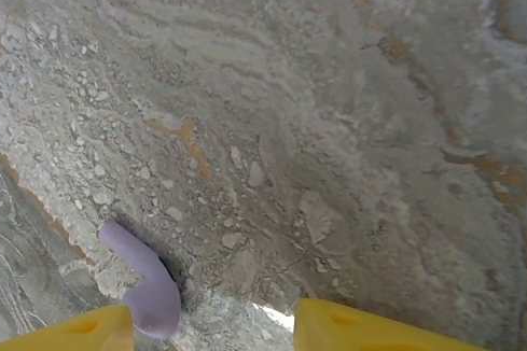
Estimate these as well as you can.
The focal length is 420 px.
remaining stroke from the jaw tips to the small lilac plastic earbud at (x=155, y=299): 1.0 centimeters
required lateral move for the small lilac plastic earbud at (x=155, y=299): left
